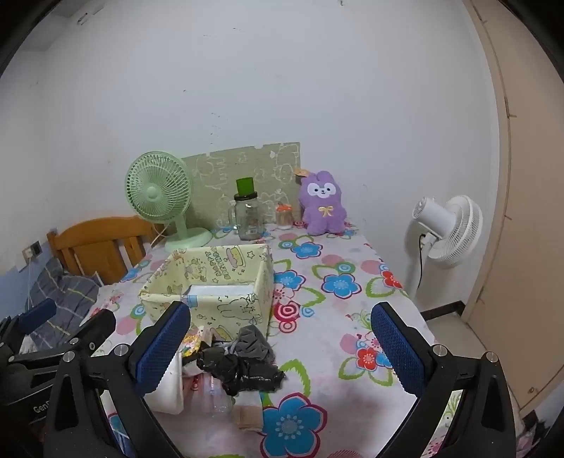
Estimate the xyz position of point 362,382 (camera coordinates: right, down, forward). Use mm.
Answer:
(105, 181, 222)

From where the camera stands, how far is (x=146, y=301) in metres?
0.276

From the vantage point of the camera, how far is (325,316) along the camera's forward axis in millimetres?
346

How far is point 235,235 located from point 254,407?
567 millimetres

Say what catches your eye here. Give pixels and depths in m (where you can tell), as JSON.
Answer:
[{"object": "pale yellow fabric box", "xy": [212, 292]}, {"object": "white soft pack", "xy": [169, 391], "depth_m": 0.186}, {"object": "crumpled black bag", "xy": [243, 370], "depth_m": 0.218}, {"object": "white floor fan", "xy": [448, 229], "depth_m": 0.594}]

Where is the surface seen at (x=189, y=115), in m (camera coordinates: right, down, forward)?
(-0.322, -0.445, 0.624)

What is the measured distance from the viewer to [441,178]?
0.717 meters

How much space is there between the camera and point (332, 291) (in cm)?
40.7

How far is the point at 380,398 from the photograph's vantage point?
0.633ft

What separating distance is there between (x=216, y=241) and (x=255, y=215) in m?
0.157

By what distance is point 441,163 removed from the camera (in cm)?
69.2

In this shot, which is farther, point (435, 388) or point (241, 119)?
point (241, 119)

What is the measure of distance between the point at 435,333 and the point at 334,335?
1.180 metres

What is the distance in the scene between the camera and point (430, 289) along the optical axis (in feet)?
3.211

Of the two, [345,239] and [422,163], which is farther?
[422,163]

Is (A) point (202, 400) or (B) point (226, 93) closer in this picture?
(A) point (202, 400)

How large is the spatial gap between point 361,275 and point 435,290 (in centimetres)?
91.8

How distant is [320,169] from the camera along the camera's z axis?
0.720m
